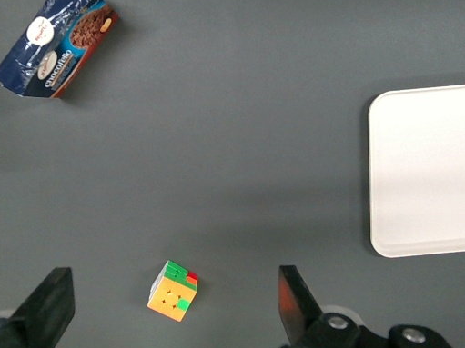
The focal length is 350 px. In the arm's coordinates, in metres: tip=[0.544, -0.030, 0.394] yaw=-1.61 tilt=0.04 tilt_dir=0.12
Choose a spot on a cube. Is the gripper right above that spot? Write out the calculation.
Cube: pixel (173, 291)
Where the gripper would land: (191, 157)
Offset right in the image ≈ -0.029 m
Offset up in the image ≈ -0.194 m
Image right, in the arm's axes = (cos(yaw), sin(yaw)) = (cos(-1.61), sin(-1.61)) = (-0.039, -0.999)
Image up, in the arm's axes = (-sin(yaw), cos(yaw)) = (0.999, -0.039)
Move = offset right × image right + offset up × image up = -0.029 × (-0.039, -0.999) + (-0.194) × (0.999, -0.039) = (-0.193, 0.037) m
Goal = tip + move = (0.544, -0.030) + (-0.193, 0.037) = (0.351, 0.007) m
Distance to move = √((-0.193)² + 0.037²) = 0.197 m
Lined up (within 0.02 m)? 0.197 ≥ 0.02, so no
